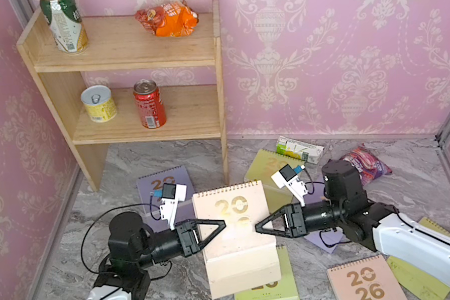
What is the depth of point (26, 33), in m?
0.752
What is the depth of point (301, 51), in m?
1.023
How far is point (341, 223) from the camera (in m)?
0.688
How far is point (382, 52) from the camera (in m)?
1.022
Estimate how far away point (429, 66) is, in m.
1.056
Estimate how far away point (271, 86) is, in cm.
111.0
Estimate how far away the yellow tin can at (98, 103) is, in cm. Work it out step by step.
True size: about 9.9 cm
Edges: (98, 84), (98, 122)
Size in pixels = 122 - 84 = 38 px
Focal length: about 370 px
Depth = focal length * true size / size in pixels = 370 * 9.9 / 38 = 96.4 cm
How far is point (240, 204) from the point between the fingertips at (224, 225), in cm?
5.4
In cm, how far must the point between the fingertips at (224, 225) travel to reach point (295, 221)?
15.0
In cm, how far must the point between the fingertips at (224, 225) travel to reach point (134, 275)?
20.1
